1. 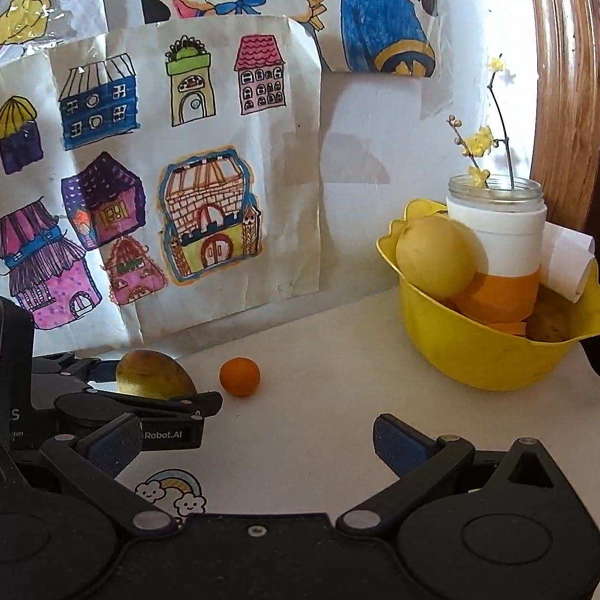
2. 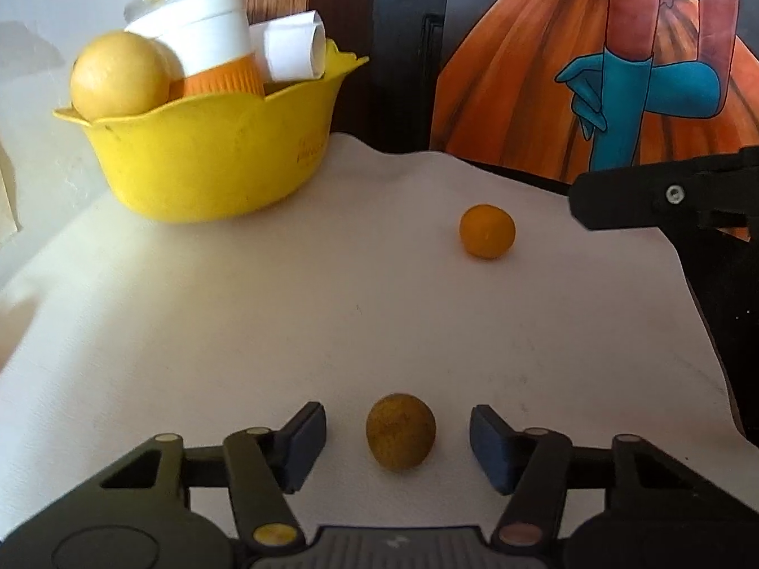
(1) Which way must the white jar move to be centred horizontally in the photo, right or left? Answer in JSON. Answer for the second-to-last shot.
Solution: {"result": "left"}
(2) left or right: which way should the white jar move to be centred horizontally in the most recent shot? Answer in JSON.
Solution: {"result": "right"}
